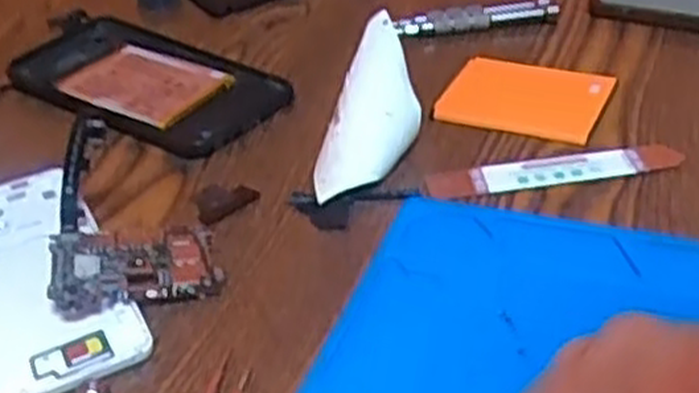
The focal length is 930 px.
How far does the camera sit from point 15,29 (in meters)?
0.599

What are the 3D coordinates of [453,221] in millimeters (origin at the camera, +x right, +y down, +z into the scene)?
(45, 11, 398)

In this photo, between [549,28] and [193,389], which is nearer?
[193,389]

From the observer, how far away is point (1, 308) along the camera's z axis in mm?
376

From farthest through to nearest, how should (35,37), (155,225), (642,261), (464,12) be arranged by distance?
(35,37)
(464,12)
(155,225)
(642,261)

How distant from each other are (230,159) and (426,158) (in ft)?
0.311

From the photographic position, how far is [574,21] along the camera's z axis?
56.2 centimetres

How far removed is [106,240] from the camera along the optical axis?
399 mm

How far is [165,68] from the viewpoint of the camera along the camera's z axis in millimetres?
528

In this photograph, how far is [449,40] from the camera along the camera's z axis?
1.801 ft

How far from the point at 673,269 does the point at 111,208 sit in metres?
0.246

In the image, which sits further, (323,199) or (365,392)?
(323,199)

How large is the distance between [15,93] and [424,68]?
231mm

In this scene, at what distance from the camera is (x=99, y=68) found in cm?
53.3

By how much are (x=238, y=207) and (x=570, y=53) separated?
0.206 metres

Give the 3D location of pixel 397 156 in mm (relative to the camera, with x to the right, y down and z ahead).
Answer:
(22, -18, 427)

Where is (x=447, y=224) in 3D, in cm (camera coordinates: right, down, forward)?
(4.2, 1.2, 39.6)

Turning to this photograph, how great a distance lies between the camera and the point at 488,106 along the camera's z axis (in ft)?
1.503

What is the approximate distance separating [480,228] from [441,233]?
0.055ft

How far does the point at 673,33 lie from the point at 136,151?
0.306m

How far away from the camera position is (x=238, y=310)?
368 millimetres

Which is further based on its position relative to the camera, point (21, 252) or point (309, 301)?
point (21, 252)

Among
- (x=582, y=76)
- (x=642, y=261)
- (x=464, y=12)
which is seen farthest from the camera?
(x=464, y=12)
